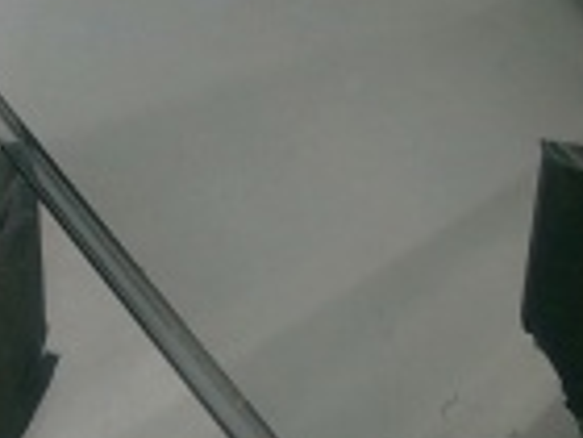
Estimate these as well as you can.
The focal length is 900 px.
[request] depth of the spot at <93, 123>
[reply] 12.2 cm.
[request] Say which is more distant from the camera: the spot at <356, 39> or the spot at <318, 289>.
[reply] The spot at <356, 39>.
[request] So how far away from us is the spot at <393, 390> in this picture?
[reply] 13.8 cm.
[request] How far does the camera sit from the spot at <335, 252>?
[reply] 14.2 cm.
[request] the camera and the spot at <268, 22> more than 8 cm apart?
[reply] Yep.
